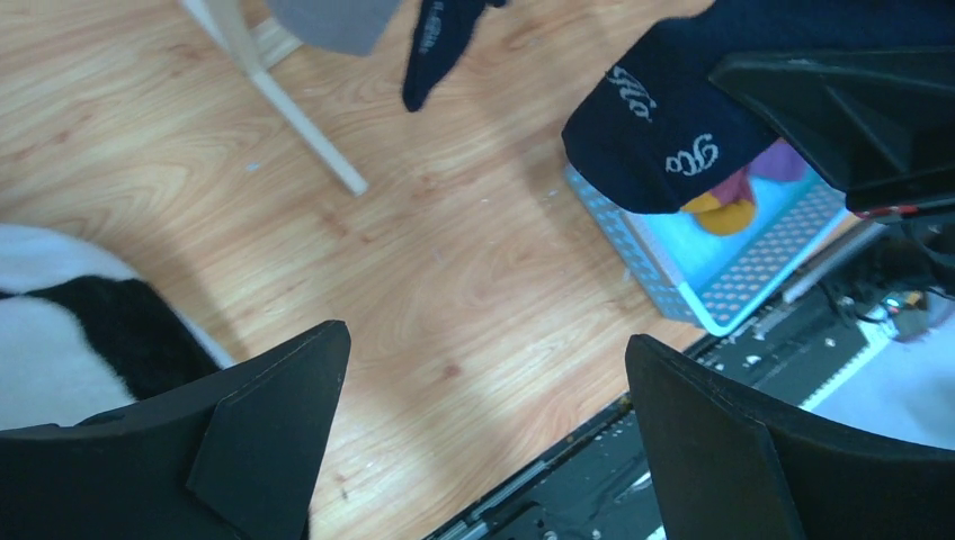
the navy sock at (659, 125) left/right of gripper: right
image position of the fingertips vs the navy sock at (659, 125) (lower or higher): lower
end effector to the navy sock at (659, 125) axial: 4.3 inches
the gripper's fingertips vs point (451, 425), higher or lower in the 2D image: higher
